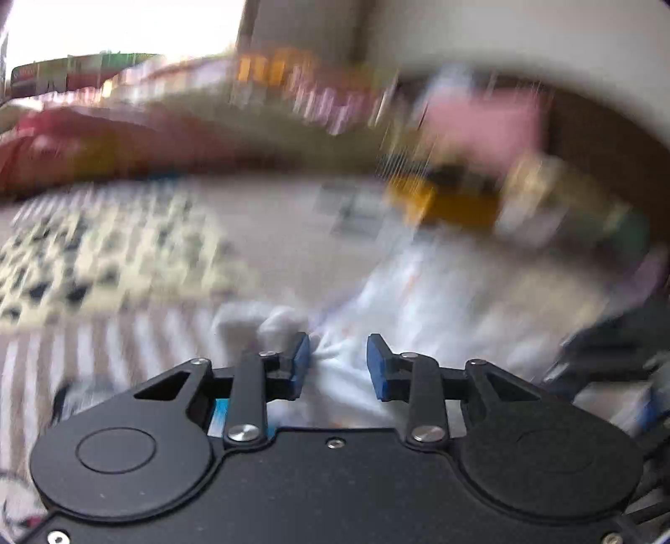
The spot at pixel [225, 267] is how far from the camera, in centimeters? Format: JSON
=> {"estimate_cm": 27.6}
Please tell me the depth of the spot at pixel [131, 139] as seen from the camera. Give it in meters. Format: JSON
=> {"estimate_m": 0.459}
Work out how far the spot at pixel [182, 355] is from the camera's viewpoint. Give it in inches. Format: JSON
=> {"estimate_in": 6.9}
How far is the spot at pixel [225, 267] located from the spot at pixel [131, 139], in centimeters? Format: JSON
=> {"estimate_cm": 42.0}
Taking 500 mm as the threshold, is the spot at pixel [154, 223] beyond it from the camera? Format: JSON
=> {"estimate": false}
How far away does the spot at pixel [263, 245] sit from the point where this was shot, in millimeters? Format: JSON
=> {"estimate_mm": 329}
